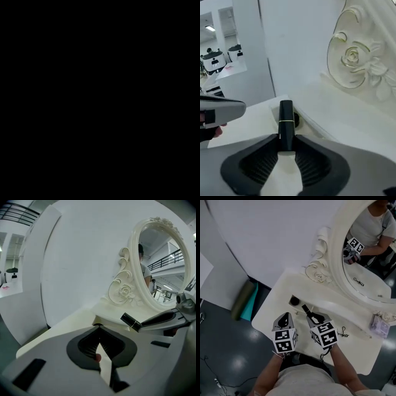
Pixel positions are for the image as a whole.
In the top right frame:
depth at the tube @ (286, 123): 11.7cm
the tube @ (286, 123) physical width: 2.1cm
